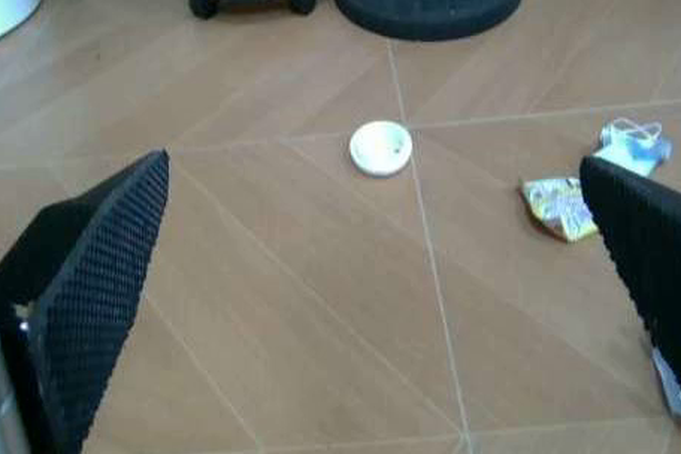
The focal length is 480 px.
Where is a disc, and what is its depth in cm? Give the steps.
Location: (380, 148)
Endpoints: (348, 148), (412, 148)
Span in pixels = 412 - 348 = 64 px
Real span: about 9.7 cm
Distance from the camera = focal length * real span / span in pixels = 480 * 9.7 / 64 = 72.8 cm
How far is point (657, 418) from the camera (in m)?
0.468
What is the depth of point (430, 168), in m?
0.720
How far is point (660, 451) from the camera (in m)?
0.449
